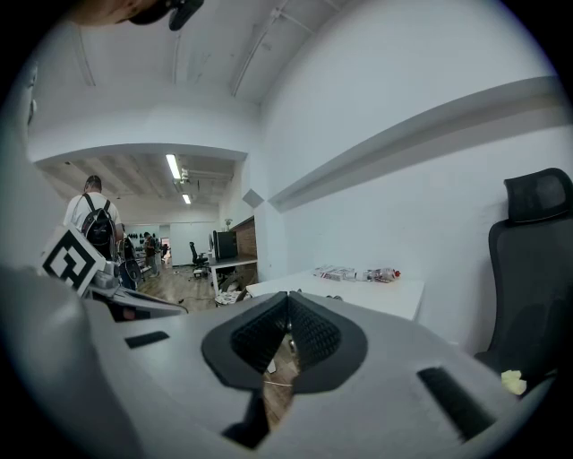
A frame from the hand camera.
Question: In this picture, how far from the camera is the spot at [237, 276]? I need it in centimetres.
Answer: 169.2 centimetres

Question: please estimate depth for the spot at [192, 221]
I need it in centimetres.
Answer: 511.0 centimetres

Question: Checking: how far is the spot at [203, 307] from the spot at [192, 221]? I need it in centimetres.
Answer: 452.7 centimetres

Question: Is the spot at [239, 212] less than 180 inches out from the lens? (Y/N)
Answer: Y

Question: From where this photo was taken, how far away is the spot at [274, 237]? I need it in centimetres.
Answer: 151.3 centimetres

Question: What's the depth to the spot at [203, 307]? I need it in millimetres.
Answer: 1802 millimetres

